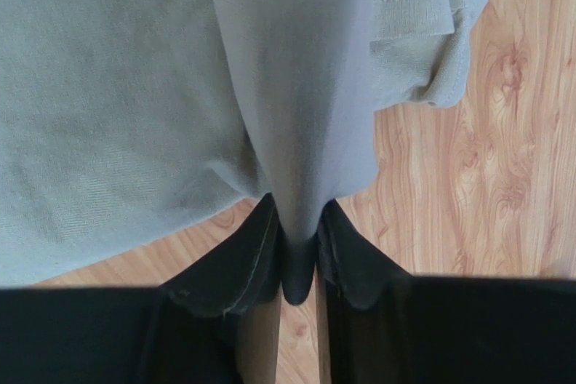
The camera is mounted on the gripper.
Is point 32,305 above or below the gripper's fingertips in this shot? below
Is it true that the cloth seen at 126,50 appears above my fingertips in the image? yes
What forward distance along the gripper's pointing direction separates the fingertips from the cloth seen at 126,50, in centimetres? 4.9 centimetres
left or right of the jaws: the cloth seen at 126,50 left
